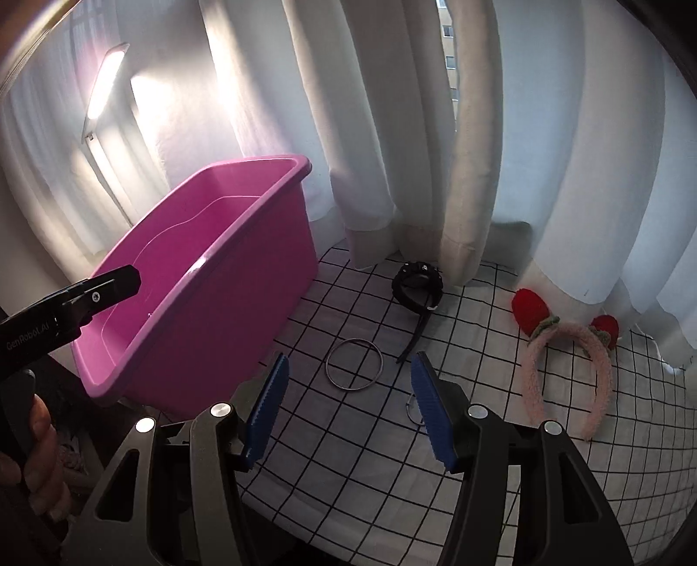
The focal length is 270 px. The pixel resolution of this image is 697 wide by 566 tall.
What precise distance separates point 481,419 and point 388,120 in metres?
0.308

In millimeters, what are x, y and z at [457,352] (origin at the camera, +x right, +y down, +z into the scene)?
(133, 70, 312)

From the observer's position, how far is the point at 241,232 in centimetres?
22.5

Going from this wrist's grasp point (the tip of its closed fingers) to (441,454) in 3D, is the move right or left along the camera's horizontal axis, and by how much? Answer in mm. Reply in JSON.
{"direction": "right", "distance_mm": 27}

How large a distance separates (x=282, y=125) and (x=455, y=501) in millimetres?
489

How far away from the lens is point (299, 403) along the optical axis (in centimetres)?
30.5

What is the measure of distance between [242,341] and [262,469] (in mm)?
158

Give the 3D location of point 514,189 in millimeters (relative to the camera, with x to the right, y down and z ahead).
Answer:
(217, -142, 286)

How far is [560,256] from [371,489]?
0.336m

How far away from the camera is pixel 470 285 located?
369 mm

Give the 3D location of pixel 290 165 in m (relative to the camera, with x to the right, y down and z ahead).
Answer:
(-0.078, -0.170, 0.312)

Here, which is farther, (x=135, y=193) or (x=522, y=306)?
(x=135, y=193)

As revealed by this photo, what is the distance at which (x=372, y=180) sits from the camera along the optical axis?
323 mm

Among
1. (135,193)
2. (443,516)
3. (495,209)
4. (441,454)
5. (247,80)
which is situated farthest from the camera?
(135,193)

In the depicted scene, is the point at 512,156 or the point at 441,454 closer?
the point at 441,454

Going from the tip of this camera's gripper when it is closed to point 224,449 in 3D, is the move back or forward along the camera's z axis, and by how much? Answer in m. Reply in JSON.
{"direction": "back", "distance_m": 0.068}

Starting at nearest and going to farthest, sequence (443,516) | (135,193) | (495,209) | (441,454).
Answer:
(441,454), (443,516), (495,209), (135,193)

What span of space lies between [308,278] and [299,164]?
176 millimetres

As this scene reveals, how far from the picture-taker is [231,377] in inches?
11.72

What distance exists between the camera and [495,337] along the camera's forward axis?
31.4 cm

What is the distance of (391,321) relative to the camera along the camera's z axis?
0.358 meters

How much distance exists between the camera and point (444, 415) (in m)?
0.076

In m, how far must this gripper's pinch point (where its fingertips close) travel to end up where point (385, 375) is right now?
0.196

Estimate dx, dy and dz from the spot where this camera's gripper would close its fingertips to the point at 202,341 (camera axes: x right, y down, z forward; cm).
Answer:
(-14.8, 0.8, 10.6)

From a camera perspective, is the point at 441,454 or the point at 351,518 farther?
the point at 351,518

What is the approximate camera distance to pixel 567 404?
233mm

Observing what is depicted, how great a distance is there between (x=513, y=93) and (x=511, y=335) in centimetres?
30.4
